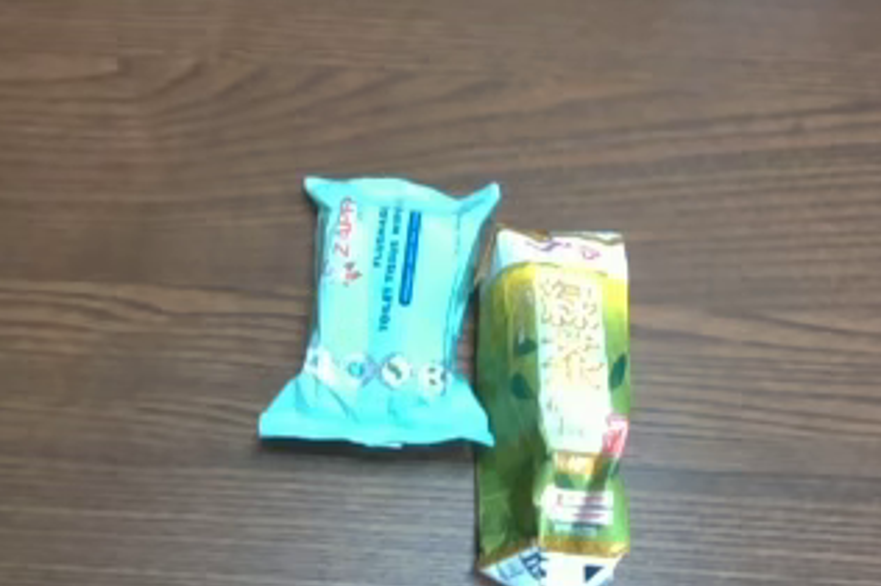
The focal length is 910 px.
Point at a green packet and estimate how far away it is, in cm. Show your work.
Position in the image: (556, 369)
Edge pixels: (492, 421), (628, 421)
Size in pixels = 628 - 492 = 136 px
Physical size ≈ 5.1 cm
Depth = focal length × physical size / size in pixels = 910 × 5.1 / 136 = 34.1 cm
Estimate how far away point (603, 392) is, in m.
0.32
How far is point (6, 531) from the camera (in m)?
0.34
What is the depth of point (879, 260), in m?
0.40
